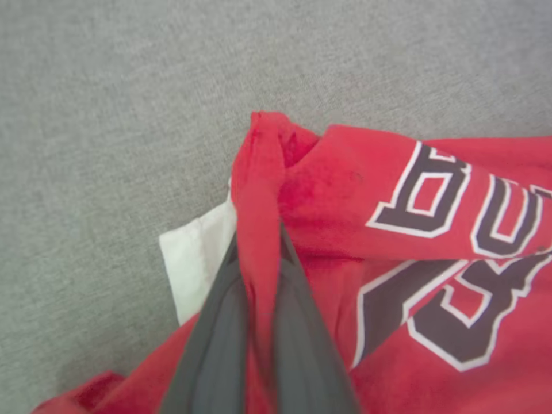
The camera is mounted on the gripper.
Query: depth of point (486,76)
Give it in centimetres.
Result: I'd say 16.4cm.
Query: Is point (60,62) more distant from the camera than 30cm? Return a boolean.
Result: false
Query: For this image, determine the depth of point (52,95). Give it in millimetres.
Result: I'd say 137mm.
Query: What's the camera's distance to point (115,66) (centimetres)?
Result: Somewhere near 14.3cm.
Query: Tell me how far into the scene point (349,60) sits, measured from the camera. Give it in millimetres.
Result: I'd say 156mm.
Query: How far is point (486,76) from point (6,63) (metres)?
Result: roughly 0.272m
